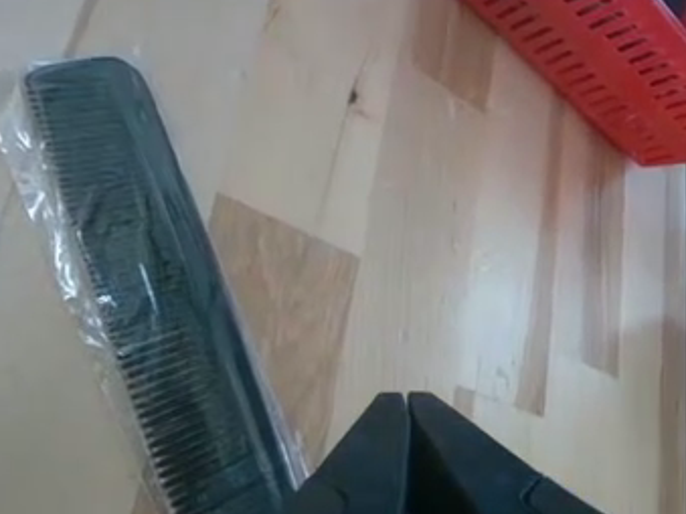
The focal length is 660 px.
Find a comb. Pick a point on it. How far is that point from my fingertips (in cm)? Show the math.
Where the fingertips would meet: at (415, 422), depth ≈ 11.0 cm
Comb: at (209, 430), depth ≈ 15.2 cm
Ahead = object depth - fingertip depth = 15.2 - 11.0 = 4.2 cm
Right of the fingertips ≈ -4.4 cm
Down from the fingertips ≈ 0.9 cm
Straight-line distance = sqrt(ahead^2 + right^2 + down^2) = sqrt(4.2^2 + (-4.4)^2 + 0.9^2) = 6.1 cm
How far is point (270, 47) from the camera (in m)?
0.184
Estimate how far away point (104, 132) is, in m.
0.150
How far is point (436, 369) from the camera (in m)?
0.201
